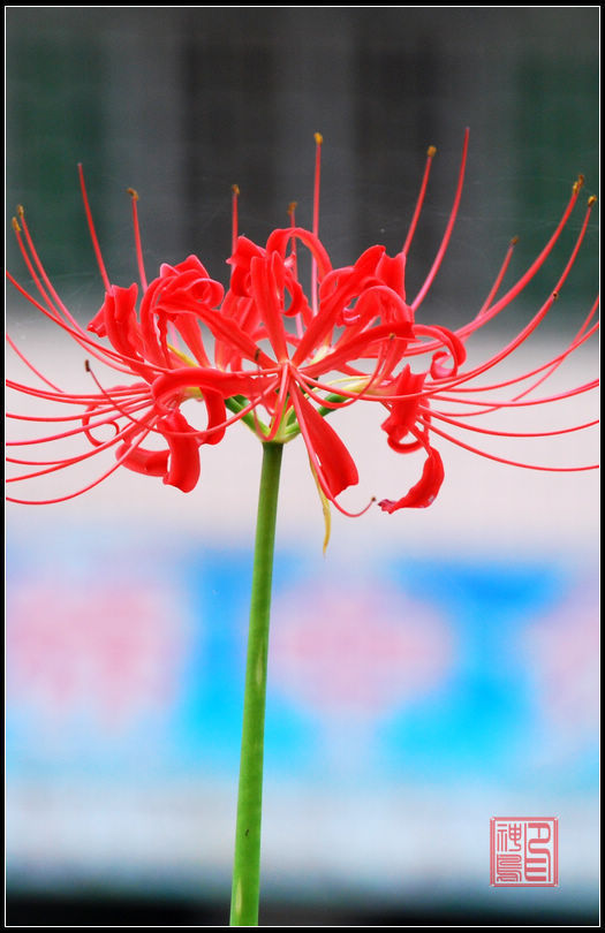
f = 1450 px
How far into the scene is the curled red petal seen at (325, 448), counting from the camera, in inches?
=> 17.3 inches
